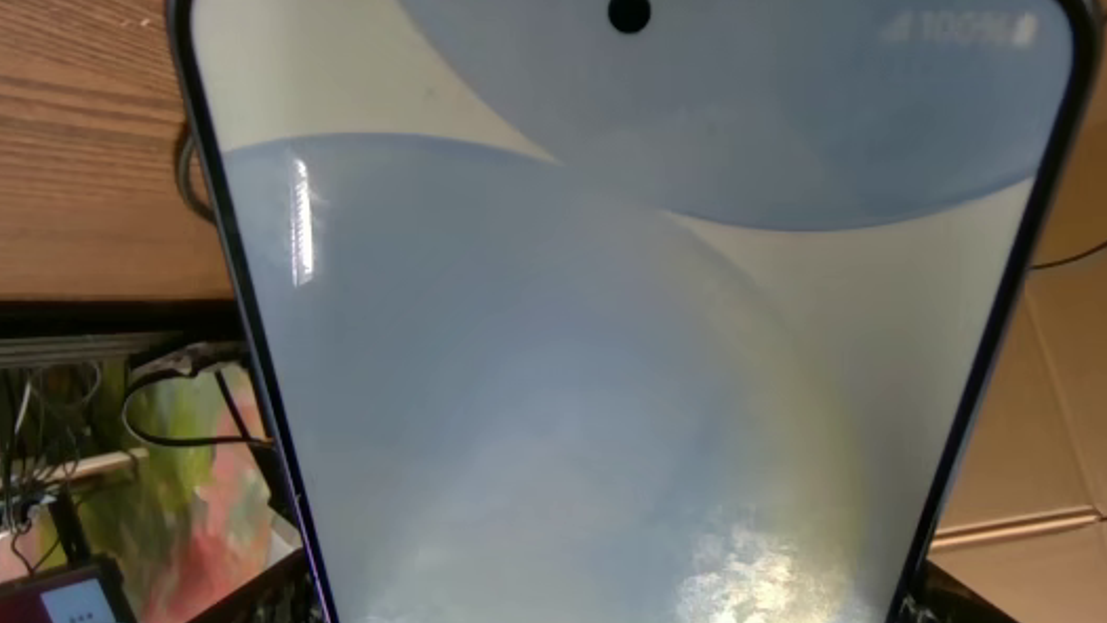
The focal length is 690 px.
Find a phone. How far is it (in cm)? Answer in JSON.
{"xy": [632, 198], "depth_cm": 6.5}
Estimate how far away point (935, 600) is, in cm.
8.1
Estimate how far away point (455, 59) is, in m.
0.060
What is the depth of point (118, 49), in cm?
18.1
